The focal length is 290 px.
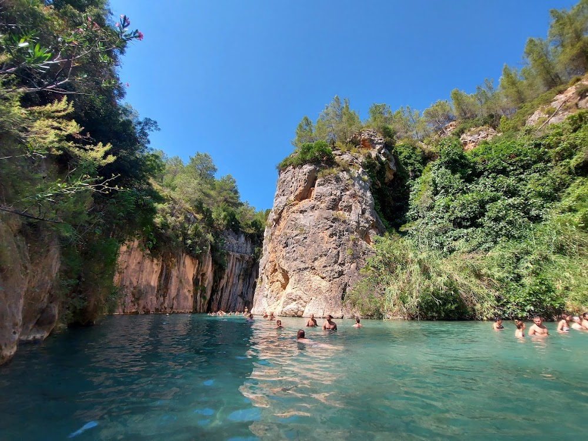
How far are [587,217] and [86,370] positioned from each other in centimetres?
2214

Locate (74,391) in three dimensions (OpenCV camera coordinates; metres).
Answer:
(-3.15, 2.46, 4.16)

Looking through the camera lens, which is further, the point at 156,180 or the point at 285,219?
the point at 156,180

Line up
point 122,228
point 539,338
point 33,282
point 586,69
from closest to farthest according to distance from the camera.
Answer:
point 33,282 < point 539,338 < point 122,228 < point 586,69

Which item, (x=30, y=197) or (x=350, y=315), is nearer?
(x=30, y=197)

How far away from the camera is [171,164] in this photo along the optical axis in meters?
50.0

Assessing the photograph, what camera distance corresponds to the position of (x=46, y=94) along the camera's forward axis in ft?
33.3

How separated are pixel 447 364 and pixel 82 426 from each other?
6.02 metres

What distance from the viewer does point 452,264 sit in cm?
1591

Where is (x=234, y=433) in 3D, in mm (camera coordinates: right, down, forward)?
(-589, 2126, 2891)

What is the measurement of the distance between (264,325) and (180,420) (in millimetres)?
12136

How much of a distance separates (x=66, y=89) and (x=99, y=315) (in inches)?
376

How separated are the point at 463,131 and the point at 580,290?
23942 millimetres

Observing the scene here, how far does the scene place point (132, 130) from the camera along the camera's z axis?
14.5 meters

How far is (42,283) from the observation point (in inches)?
297

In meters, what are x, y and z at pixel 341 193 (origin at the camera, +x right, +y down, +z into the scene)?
(3.76, -2.15, 22.75)

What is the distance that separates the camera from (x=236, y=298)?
4141 centimetres

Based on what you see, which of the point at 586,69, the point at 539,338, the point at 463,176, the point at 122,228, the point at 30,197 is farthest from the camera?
the point at 586,69

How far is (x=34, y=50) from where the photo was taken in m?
3.65

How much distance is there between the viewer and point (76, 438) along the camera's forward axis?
2.78m

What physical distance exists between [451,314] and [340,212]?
9855mm

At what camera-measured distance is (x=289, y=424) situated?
3.08 m

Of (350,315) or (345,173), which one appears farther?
(345,173)
